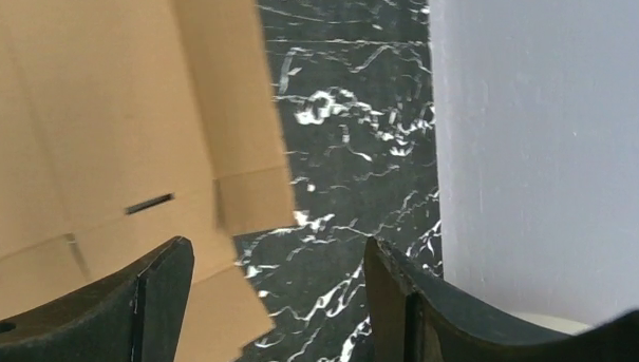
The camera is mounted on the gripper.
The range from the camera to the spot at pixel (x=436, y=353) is 7.8 cm.
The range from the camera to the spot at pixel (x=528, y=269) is 48.7 cm.
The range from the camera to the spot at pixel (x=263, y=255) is 33.4 cm.
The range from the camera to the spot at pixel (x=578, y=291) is 45.9 cm.
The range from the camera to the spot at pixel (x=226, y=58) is 28.4 cm.
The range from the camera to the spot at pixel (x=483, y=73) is 48.0 cm.
